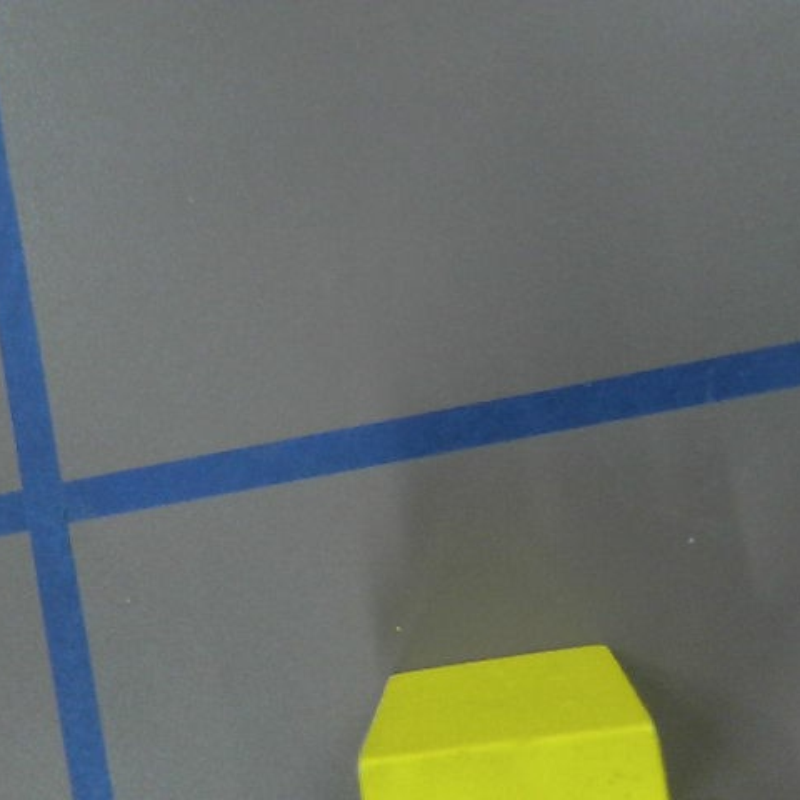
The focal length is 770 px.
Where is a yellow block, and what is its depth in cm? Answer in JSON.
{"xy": [510, 735], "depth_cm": 13.2}
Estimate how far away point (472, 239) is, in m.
0.182
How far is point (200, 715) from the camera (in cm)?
18.3
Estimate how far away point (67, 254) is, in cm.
19.0
